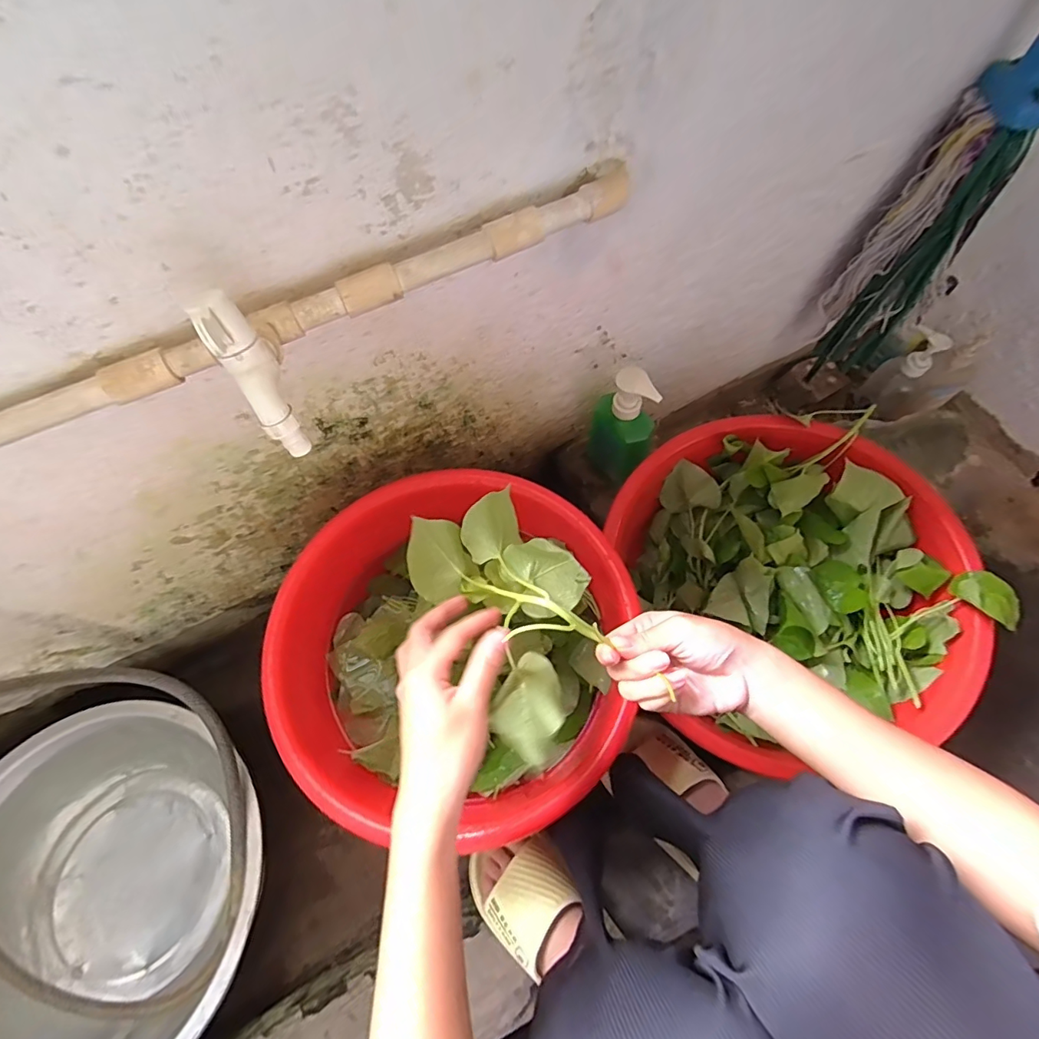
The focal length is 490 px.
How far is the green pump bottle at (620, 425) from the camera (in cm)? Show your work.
Endpoints: (639, 366), (611, 485)
Physical span ≈ 16.3 cm
Apparent span = √((639 - 611)² + (485 - 366)²) = 122 px
Distance = focal length × physical span / apparent span = 490 × 16.3 / 122 = 65.5 cm
